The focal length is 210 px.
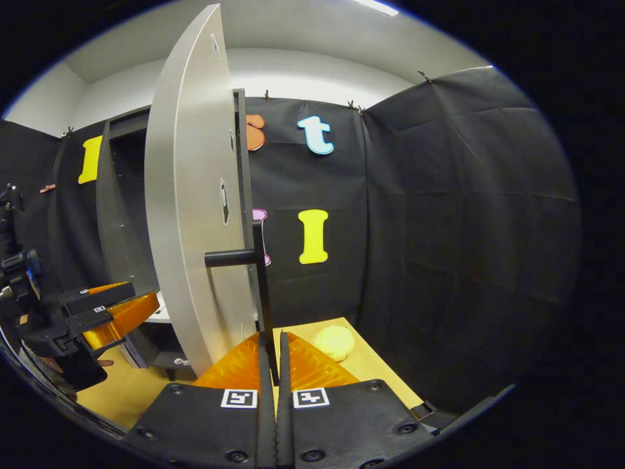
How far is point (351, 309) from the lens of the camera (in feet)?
4.166

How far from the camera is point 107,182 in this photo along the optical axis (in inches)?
12.25

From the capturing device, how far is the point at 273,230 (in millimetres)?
1012

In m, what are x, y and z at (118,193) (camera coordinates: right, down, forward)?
(-0.503, -0.133, 0.361)

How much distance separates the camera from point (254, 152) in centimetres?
92.3

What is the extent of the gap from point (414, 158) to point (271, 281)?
101.9 cm

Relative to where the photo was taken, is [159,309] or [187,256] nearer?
[187,256]

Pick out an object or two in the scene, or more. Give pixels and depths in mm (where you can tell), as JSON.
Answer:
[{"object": "door handle", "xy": [260, 286]}, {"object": "tan wooden table", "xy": [369, 368], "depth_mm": 579}]

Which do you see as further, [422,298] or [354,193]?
[354,193]

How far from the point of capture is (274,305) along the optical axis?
1.059 m

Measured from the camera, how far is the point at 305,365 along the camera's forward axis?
91 millimetres

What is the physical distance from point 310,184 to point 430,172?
61.8 centimetres

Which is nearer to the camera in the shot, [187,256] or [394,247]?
[187,256]

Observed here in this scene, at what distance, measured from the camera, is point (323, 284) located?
1167 millimetres

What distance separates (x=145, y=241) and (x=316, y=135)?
1.021 meters

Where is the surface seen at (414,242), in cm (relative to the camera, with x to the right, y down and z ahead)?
(51.7, 4.2, 96.3)

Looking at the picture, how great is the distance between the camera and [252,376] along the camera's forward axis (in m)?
0.077

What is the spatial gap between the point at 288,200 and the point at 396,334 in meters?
1.054
